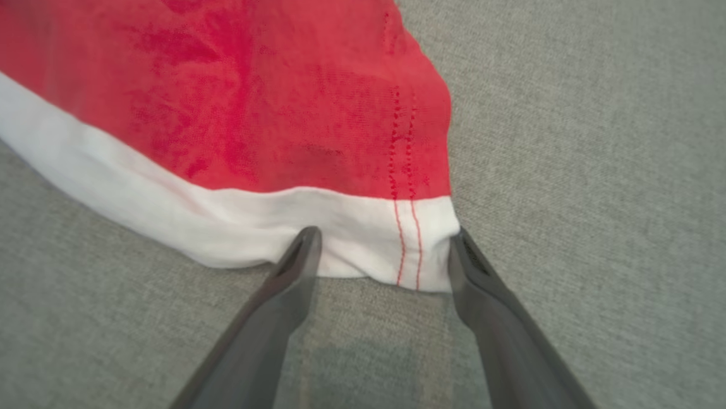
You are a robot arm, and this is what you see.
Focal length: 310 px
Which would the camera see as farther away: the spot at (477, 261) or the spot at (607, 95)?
the spot at (607, 95)
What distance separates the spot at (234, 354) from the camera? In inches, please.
roughly 2.5 inches
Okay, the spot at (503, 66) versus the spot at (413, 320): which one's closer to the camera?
the spot at (413, 320)
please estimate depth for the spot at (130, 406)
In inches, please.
roughly 3.5 inches
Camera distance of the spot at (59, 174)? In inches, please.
roughly 4.1 inches
